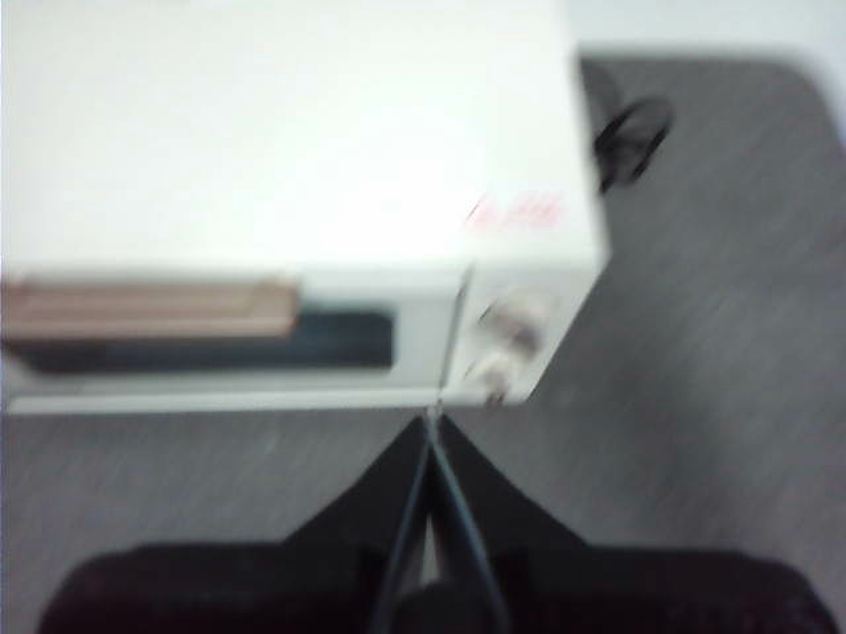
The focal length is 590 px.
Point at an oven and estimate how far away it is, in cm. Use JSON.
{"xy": [290, 147], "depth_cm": 29.5}
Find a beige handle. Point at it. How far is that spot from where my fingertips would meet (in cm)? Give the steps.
Where the fingertips would meet: pixel (432, 429), depth ≈ 13.4 cm
Beige handle: pixel (147, 308), depth ≈ 26.6 cm
Forward = object depth - fingertip depth = 26.6 - 13.4 = 13.2 cm
Right of the fingertips ≈ -12.7 cm
Down from the fingertips ≈ -2.9 cm
Distance = √(forward² + right² + down²) = √(13.2² + (-12.7)² + (-2.9)²) = 18.5 cm
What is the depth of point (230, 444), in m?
0.427
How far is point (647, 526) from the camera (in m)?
0.421
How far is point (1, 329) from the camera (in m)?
0.257
